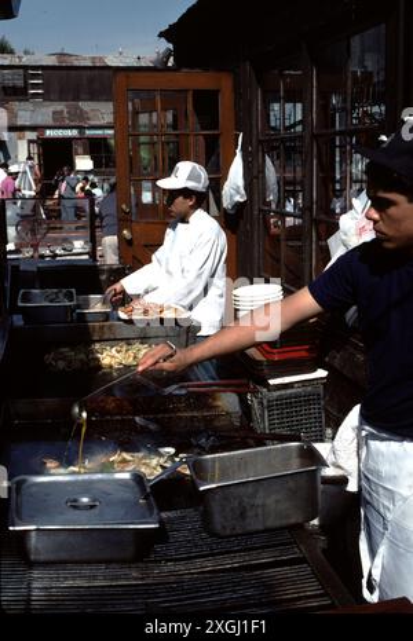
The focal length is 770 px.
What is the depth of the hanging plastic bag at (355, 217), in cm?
471.5
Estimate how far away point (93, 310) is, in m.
5.994
